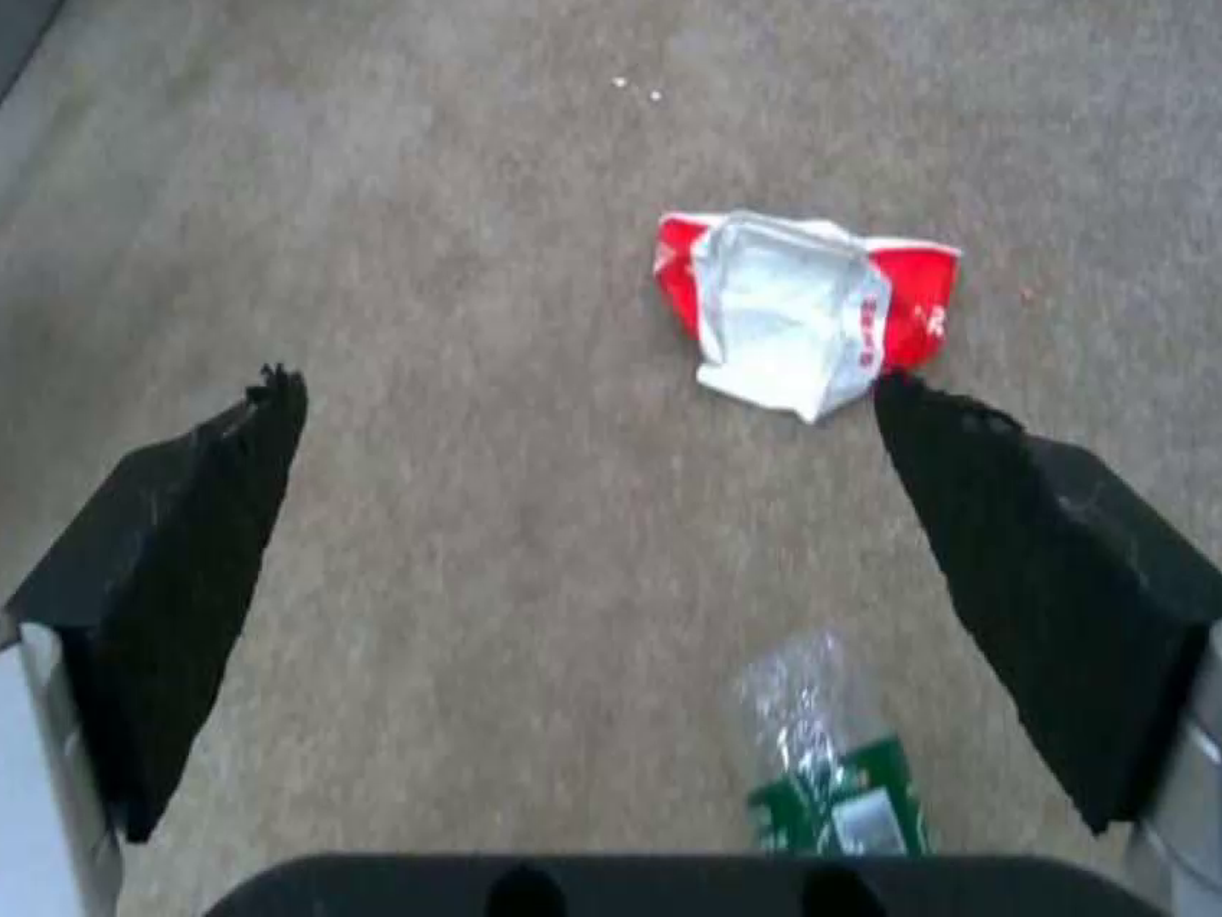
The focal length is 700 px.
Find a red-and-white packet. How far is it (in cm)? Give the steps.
Pixel: (801, 310)
Edges: (660, 290), (941, 346)
Size in pixels = √((941 - 660)² + (346 - 290)²) = 287 px
Actual size ≈ 14.3 cm
Distance = focal length × actual size / size in pixels = 700 × 14.3 / 287 = 34.9 cm
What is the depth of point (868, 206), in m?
0.421
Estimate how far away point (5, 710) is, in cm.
6.4
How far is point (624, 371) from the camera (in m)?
0.413
